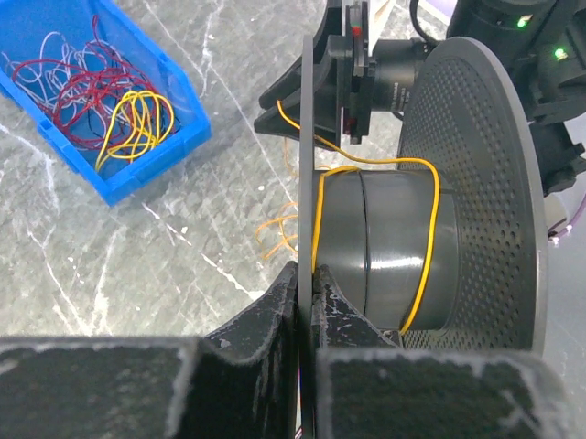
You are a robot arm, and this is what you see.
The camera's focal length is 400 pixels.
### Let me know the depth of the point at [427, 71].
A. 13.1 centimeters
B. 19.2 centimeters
B

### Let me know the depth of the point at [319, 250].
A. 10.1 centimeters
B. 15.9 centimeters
B

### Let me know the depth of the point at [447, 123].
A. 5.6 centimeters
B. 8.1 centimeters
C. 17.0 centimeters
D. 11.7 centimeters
C

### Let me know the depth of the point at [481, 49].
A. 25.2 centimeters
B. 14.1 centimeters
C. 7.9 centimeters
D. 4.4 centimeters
B

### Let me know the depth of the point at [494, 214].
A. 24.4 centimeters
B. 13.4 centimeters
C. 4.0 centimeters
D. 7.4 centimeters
B

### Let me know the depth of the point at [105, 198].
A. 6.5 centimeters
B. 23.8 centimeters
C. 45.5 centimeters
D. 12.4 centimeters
C

